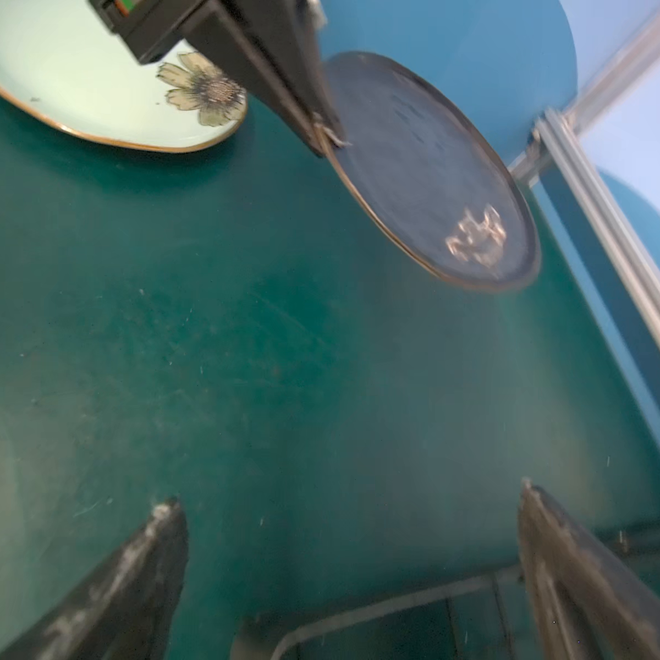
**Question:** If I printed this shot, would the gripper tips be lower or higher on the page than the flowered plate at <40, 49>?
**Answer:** lower

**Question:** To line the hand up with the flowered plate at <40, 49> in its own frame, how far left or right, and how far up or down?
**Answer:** left 0.224m and up 0.122m

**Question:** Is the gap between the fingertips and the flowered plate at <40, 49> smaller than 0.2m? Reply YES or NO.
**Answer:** NO

